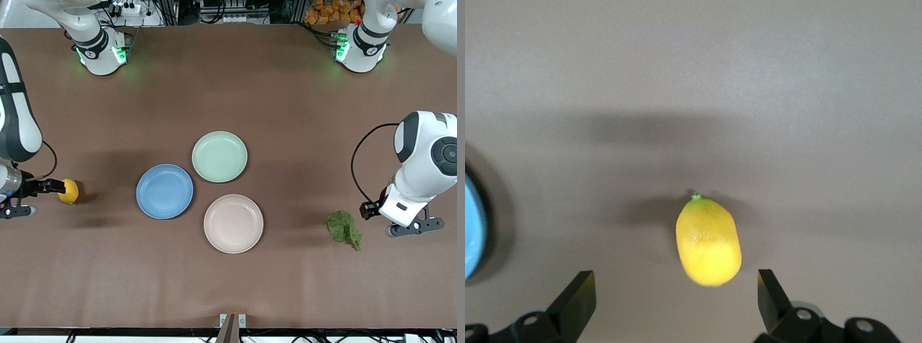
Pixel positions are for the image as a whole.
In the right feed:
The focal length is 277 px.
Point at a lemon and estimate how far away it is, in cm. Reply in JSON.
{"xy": [709, 242], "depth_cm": 24.2}
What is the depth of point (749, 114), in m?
0.272
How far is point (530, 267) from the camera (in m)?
0.332
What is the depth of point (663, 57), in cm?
26.6
